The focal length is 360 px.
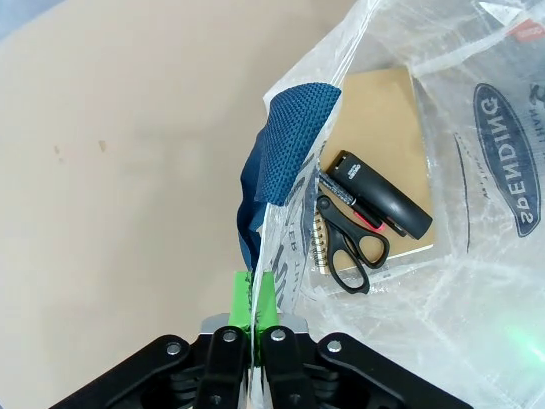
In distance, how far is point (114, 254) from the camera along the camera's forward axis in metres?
0.37

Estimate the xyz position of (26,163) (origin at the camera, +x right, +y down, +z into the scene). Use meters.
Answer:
(-0.277, -0.048, 0.342)

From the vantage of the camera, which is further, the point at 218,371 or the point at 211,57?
the point at 211,57

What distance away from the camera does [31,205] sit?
0.35 metres

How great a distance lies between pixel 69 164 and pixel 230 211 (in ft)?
0.61

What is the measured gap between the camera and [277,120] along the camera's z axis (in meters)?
0.14

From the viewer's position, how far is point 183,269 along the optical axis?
38.1 centimetres

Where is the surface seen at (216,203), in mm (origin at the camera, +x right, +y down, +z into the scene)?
(-59, -1, 382)

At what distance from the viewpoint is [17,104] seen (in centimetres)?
33.5

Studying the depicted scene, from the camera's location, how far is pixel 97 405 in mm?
72

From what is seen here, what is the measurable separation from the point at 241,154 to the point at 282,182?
0.26m

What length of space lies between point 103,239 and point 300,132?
0.31m

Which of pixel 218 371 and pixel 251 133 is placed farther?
pixel 251 133

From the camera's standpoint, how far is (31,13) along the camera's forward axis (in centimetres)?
33.2

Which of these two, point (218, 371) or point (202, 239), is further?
point (202, 239)

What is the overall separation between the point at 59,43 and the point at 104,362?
1.250ft

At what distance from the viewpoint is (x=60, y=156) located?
1.147 ft

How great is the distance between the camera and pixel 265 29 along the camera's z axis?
0.37m

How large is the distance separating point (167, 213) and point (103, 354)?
190mm

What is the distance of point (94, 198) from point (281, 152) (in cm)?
30.0

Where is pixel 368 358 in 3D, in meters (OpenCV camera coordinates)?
(0.028, 0.044, 0.097)
